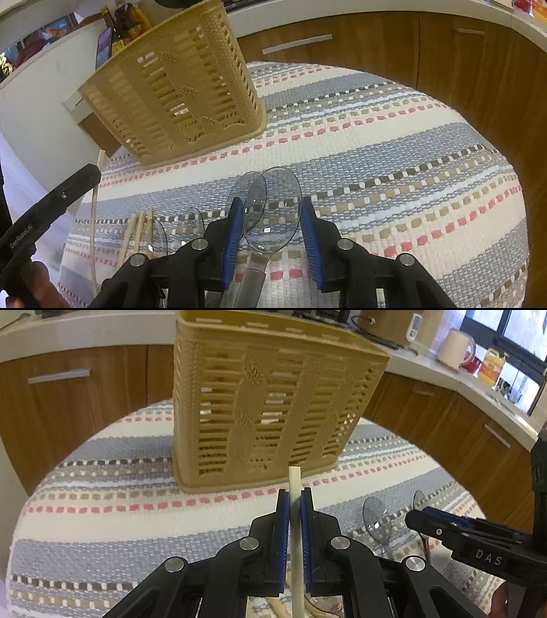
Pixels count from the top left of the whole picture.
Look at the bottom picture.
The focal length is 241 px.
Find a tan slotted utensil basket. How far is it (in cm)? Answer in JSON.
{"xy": [269, 401], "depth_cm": 16.9}
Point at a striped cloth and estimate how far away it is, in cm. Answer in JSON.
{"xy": [121, 530], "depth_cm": 14.1}
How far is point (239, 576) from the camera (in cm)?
6.3
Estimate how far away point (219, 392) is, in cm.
14.8
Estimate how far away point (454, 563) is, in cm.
20.2
